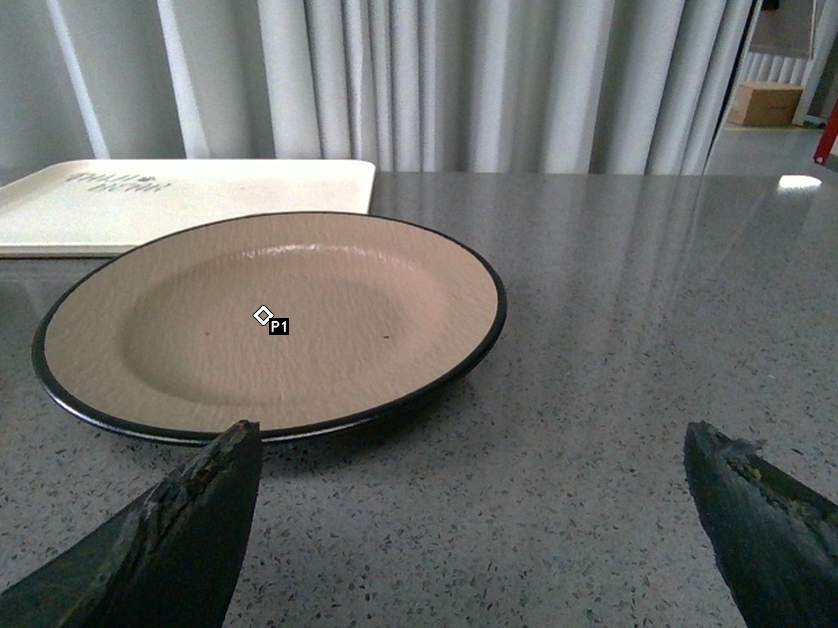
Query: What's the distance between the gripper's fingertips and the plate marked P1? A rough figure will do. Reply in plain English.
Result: I estimate 219 millimetres.
